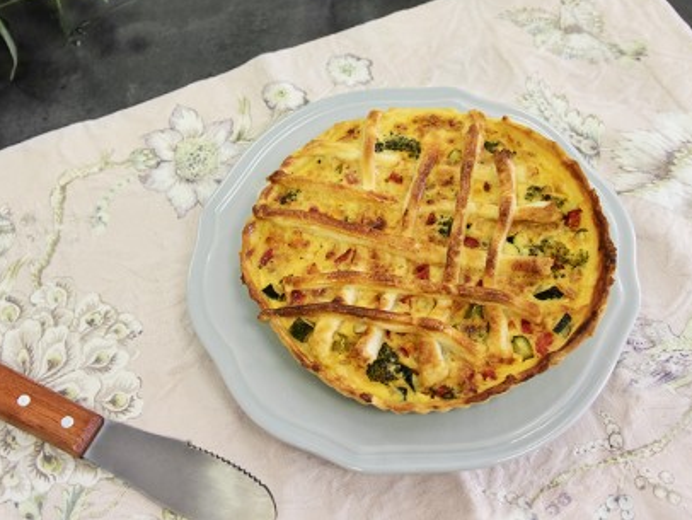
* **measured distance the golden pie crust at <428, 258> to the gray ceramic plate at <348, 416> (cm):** 10.4
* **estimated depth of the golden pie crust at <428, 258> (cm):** 86.5
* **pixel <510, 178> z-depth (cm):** 88.8
